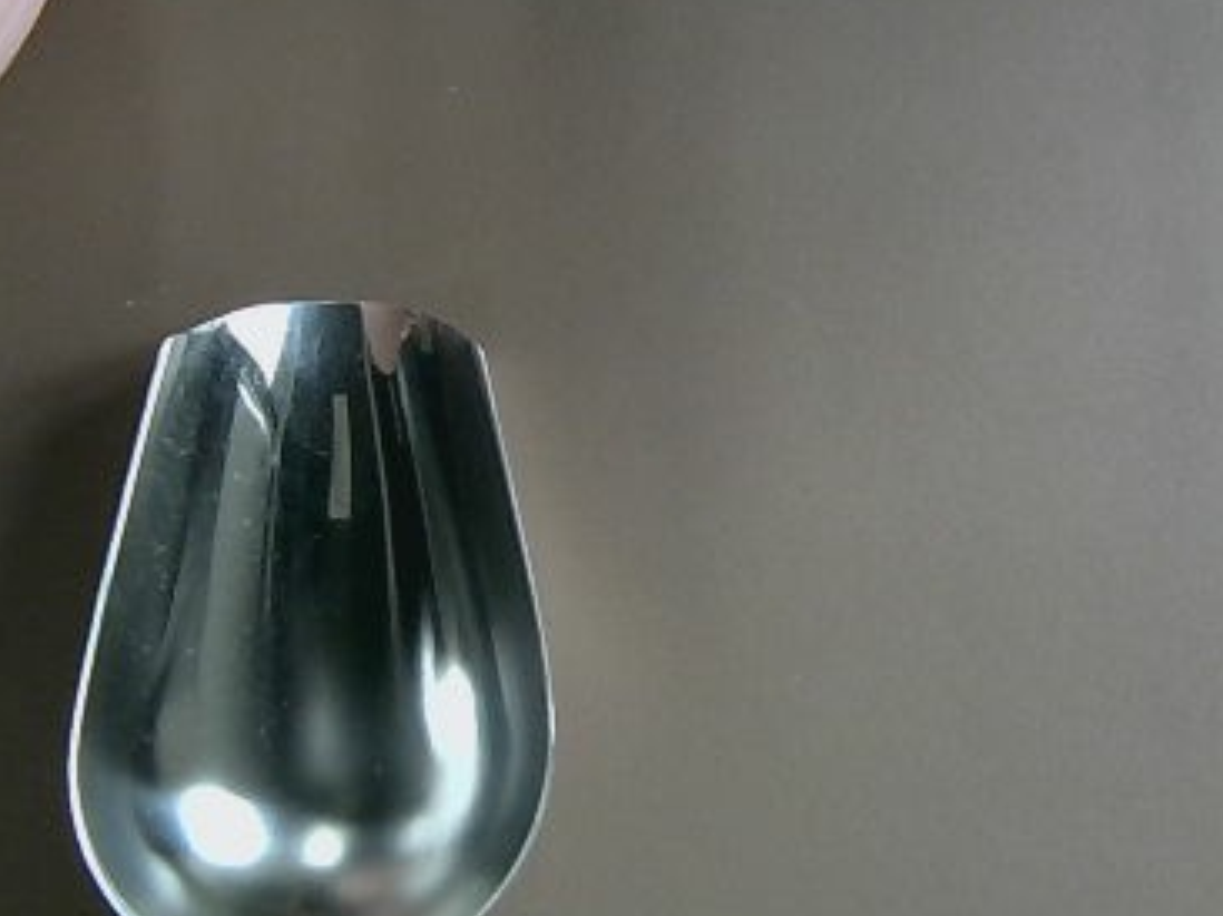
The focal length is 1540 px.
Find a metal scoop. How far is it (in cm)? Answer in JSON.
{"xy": [309, 753], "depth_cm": 33.3}
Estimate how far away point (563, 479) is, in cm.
36.6
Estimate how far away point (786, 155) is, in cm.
37.3
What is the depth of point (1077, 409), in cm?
37.8
